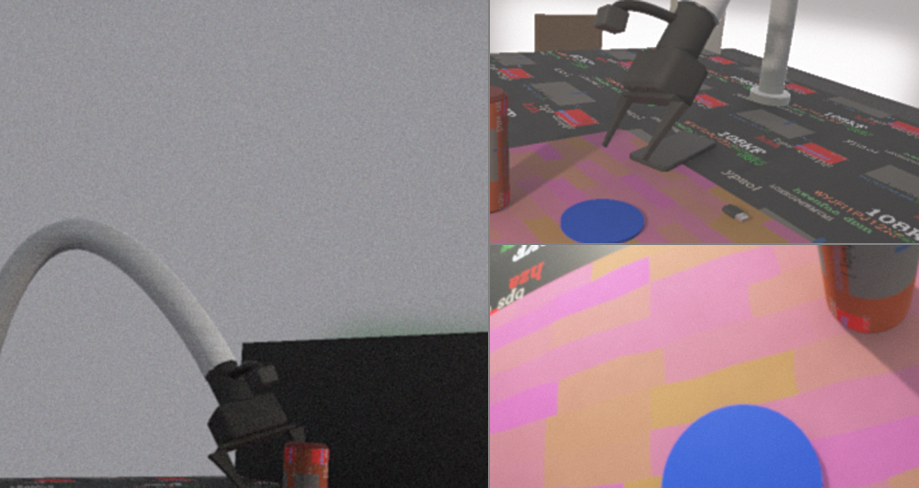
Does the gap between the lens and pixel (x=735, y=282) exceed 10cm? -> Yes
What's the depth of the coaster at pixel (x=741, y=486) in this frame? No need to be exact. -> 19cm
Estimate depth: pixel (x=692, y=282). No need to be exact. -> 27cm
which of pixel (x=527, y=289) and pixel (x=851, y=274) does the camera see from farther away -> Pixel (x=527, y=289)
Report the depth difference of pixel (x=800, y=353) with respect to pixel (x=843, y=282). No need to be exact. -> 5cm
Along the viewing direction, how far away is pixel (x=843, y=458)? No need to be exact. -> 18cm
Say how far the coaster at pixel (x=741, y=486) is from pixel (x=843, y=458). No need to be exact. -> 6cm
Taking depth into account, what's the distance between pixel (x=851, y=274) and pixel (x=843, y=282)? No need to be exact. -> 1cm
